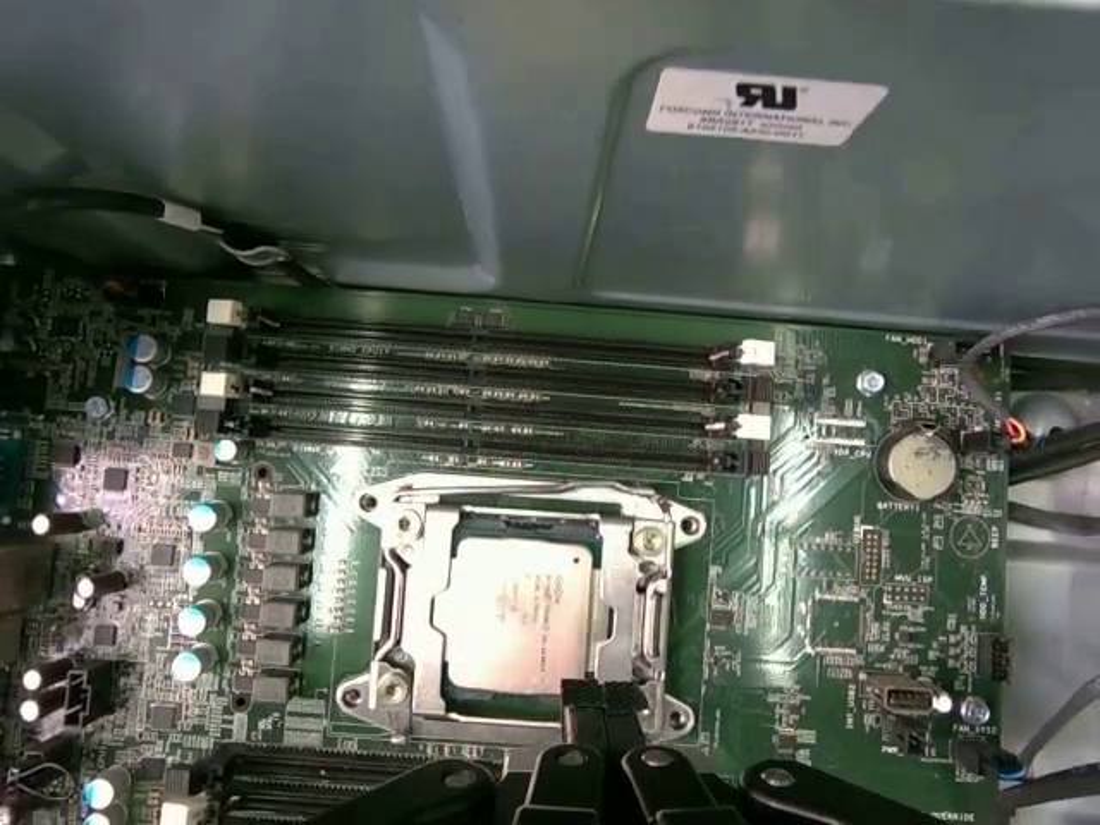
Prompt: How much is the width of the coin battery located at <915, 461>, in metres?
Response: Looks like 0.024 metres.

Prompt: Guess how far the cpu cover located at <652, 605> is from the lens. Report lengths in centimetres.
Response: Close to 19.2 centimetres.

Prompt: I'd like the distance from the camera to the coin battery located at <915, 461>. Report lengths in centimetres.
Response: Maybe 19.7 centimetres.

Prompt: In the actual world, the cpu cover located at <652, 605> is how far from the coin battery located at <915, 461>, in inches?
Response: Just about 3.4 inches.

